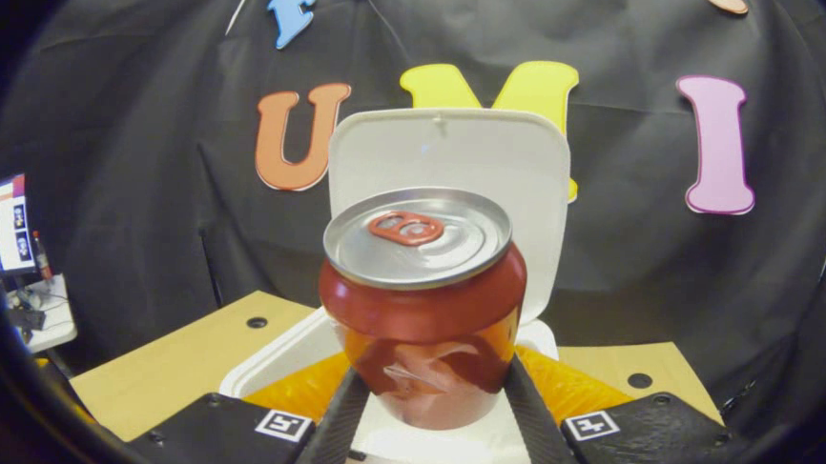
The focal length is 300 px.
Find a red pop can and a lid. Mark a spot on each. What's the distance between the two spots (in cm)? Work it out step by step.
Red pop can: at (422, 279), depth ≈ 7.2 cm
Lid: at (418, 236), depth ≈ 8.7 cm
Offset across the image ≈ 1.1 cm
Depth offset = 8.7 − 7.2 = 1.5 cm
Total distance = √(offset across the image² + depth offset²) = √(1.1² + 1.5²) = 1.9 cm
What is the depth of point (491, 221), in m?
0.093
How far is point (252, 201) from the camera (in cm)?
73.8
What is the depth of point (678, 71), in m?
0.381
